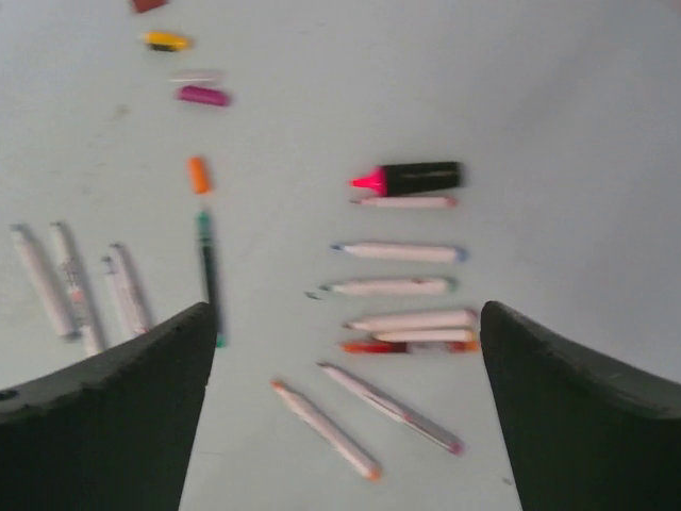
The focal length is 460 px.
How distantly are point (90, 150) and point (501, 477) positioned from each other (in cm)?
45.1

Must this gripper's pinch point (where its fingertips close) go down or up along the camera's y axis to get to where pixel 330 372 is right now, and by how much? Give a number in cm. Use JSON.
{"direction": "down", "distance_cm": 7.9}

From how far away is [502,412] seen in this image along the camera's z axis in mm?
127

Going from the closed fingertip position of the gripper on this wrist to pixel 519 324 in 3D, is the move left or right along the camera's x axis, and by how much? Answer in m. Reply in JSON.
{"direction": "right", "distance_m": 0.044}

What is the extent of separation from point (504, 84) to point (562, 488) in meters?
0.41

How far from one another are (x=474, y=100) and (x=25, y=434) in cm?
43.6

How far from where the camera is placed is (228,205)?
1.324ft

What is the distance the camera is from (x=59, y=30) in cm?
42.5

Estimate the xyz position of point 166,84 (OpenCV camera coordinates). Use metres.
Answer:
(-0.159, -0.156, 0.420)

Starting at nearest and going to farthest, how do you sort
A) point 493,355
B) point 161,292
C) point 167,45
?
point 493,355 < point 161,292 < point 167,45

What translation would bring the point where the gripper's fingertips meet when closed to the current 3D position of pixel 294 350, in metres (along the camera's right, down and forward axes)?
(-0.041, 0.062, 0.237)

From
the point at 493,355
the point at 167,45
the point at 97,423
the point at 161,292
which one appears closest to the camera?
the point at 97,423

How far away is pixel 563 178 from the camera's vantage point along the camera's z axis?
0.42m

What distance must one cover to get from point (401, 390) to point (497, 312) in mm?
268

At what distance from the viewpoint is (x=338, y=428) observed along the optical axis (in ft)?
1.24

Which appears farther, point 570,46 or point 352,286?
point 570,46

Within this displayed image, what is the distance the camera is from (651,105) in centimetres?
43.3

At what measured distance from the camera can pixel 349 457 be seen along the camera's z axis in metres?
0.37

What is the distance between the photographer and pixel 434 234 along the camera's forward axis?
0.41 meters

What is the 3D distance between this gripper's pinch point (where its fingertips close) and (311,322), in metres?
0.24

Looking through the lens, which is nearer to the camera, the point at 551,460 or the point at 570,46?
the point at 551,460

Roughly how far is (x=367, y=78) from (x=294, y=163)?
10.8 centimetres

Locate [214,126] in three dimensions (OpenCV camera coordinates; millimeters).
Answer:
(-114, -117, 415)

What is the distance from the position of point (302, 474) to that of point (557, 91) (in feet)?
1.36

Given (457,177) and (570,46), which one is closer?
(457,177)

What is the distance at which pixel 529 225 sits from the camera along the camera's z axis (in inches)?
16.13

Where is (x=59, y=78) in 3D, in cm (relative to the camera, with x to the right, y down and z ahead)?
(-25.6, -16.1, 41.7)
